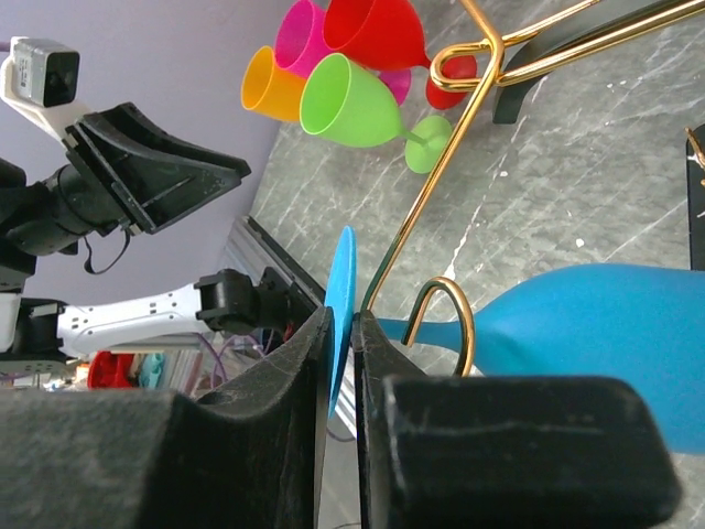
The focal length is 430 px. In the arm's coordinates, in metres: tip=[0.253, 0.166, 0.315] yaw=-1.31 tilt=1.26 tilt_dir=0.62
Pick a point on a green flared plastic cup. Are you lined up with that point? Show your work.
Green flared plastic cup: at (348, 107)
Where the gripper would land, going straight down: (351, 310)
Gap right in the picture ≈ -0.171 m
Gap up in the picture ≈ 0.217 m
Picture right, in the arm's axes = (cos(yaw), sin(yaw)) = (cos(-1.31), sin(-1.31)) = (0.258, -0.966)
Picture up, in the arm's axes = (-sin(yaw), cos(yaw)) = (0.966, 0.258)
Move = gap right × picture right + gap up × picture up = -0.171 × (0.258, -0.966) + 0.217 × (0.966, 0.258) = (0.166, 0.221) m
Target = tip + move = (0.253, 0.166) + (0.166, 0.221) = (0.419, 0.387) m
Length of the move = √(0.166² + 0.221²) = 0.276 m
Lined up (within 0.02 m)? 0.276 ≥ 0.02, so no
